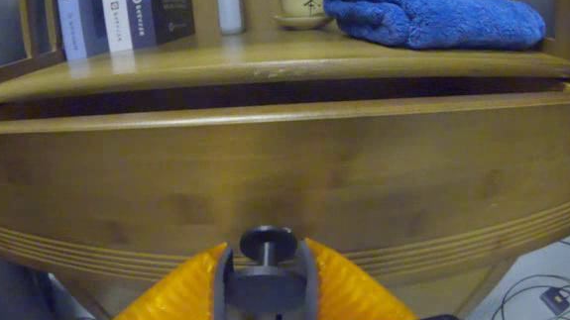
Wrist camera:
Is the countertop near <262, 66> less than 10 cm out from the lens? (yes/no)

no

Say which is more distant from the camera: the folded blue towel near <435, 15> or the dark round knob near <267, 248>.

folded blue towel

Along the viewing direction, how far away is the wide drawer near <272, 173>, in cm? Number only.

14.3

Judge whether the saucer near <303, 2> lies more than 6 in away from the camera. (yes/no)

yes

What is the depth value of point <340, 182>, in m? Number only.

0.145

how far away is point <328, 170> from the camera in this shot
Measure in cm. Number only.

14.2

